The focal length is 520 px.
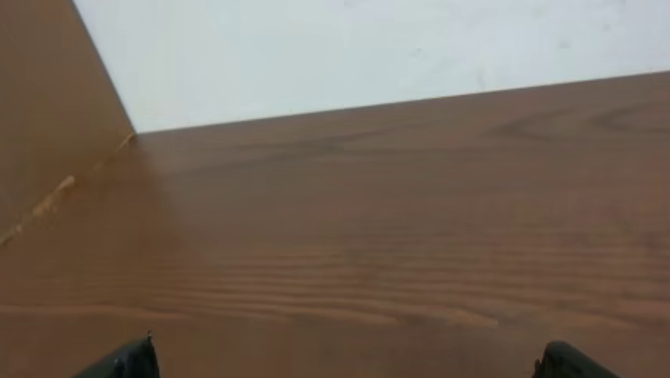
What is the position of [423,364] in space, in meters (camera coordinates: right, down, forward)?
(0.051, 0.100, 0.297)

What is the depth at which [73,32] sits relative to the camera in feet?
2.197

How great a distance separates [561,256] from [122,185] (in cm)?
48.9

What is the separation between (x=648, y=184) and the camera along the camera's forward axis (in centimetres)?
38.0

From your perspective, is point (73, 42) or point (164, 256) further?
point (73, 42)

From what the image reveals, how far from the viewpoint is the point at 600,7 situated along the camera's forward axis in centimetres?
51.1

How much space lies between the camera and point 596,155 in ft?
1.406

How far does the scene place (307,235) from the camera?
1.427ft

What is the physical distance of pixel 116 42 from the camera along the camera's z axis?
2.255ft

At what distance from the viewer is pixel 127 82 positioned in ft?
2.356

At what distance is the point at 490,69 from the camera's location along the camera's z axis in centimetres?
57.6

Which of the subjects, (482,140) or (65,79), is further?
(65,79)

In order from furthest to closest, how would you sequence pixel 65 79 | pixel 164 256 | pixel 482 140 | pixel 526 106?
1. pixel 65 79
2. pixel 526 106
3. pixel 482 140
4. pixel 164 256

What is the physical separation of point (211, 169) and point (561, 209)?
0.374 metres

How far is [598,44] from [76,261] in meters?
0.562

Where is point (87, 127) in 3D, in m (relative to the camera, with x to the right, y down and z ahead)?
(-0.323, -0.080, 0.687)

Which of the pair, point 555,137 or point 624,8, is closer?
point 555,137

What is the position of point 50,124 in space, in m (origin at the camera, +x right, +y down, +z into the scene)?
(-0.342, -0.078, 0.633)

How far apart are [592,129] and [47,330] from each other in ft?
1.607

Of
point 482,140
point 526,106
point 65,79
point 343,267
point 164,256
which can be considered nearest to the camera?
point 343,267

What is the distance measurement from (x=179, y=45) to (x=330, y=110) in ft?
0.686

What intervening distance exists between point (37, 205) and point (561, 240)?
565mm

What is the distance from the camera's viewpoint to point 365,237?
16.27 inches
